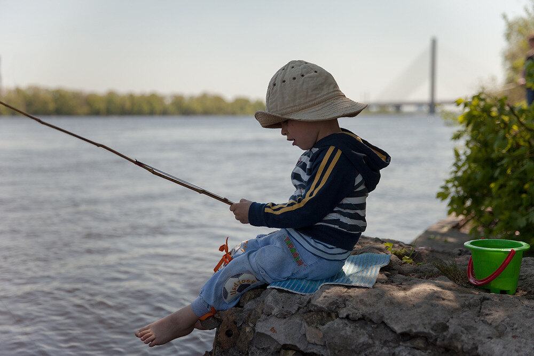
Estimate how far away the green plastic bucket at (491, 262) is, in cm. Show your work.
Opposite edges: (464, 245), (529, 245)
Real size ≈ 31.4 cm
Size in the image = 529 − 464 = 65 px
Focal length ≈ 470 px
Depth = focal length × real size ÷ size in the image = 470 × 31.4 ÷ 65 = 227.0 cm
